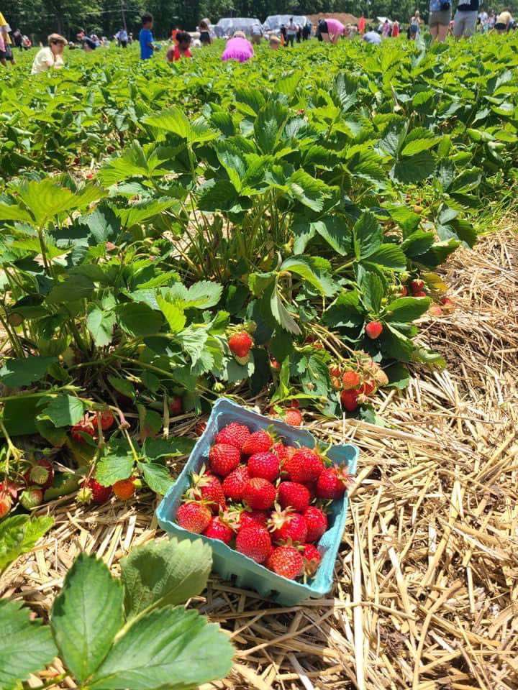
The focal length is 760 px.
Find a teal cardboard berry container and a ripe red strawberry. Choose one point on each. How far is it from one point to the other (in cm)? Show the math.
Teal cardboard berry container: at (233, 557), depth ≈ 56.2 cm
Ripe red strawberry: at (208, 491), depth ≈ 60.8 cm
Difference across the image ≈ 4.5 cm
Depth difference = 60.8 - 56.2 = 4.6 cm
Straight-line distance = sqrt(difference across the image^2 + depth difference^2) = sqrt(4.5^2 + 4.6^2) = 6.4 cm
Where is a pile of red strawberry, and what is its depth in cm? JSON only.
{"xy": [264, 499], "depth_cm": 59.8}
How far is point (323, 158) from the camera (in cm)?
81.5
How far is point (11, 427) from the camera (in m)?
0.665
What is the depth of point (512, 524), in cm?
70.5
